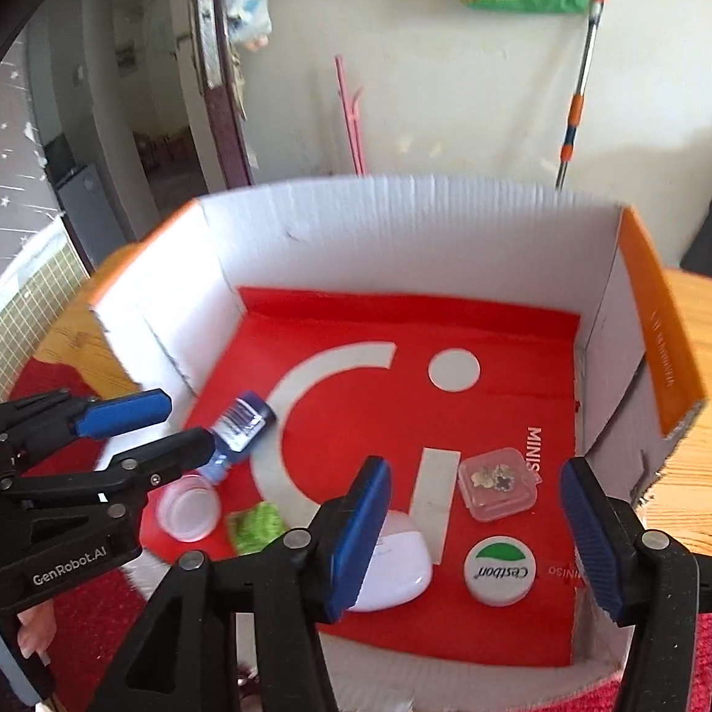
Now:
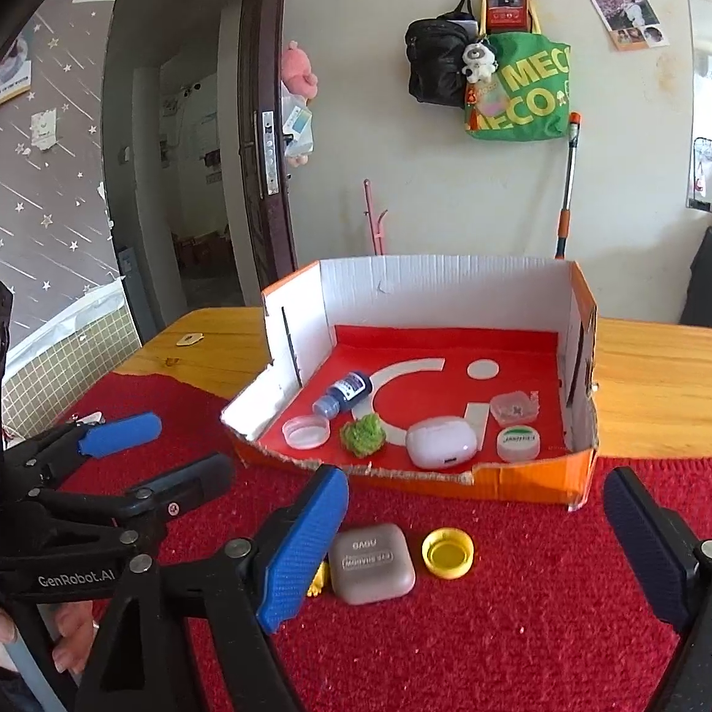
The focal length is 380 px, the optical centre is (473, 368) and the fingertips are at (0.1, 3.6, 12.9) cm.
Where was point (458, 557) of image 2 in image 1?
out of view
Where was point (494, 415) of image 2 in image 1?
[465, 492]
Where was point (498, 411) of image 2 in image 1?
[472, 481]
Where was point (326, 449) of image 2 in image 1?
[212, 542]
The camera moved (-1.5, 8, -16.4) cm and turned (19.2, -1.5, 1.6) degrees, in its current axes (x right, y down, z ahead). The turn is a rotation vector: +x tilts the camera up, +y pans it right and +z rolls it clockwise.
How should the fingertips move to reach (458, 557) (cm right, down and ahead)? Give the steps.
In image 1: out of view, so can't triangulate
Estimated depth ≈ 21.0 cm
Right of the camera ≈ -0.9 cm
Down from the camera ≈ 11.4 cm
Offset = (right, down, depth) − fingertips = (-0.9, 11.4, 21.0) − (0.1, 3.6, 12.9) = (-1.0, 7.8, 8.1) cm
If I closed now, would that point be between the fingertips? no
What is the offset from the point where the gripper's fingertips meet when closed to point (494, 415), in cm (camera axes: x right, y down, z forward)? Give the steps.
In image 1: (465, 492)
Lens distortion: small
With the camera's turn undone = (465, 492) rotated by (-19.2, 1.5, -1.6) degrees = (481, 657)
Parallax in y = 657 − 415 = 242 px
Pixels from centre = 657 − 368 = 289 px
Depth = (focal length × move down − pixels from centre × move ahead) / parallax = (380 × 8 − 289 × (-16.4)) / 242 = (3040 − (-4739.6)) / 242 = 7779.6 / 242 = 32.1 cm
Right of the camera = (x − centre x) × depth / focal length = (494 − 473) × 32.1 / 380 = 1.8 cm
Down from the camera = (y − centre y) × depth / focal length = (415 − 368) × 32.1 / 380 = 4.0 cm
Offset = (right, down, depth) − fingertips = (1.8, 4.0, 32.1) − (0.1, 3.6, 12.9) = (1.7, 0.4, 19.2) cm
If I closed now, would that point be between the fingertips? no
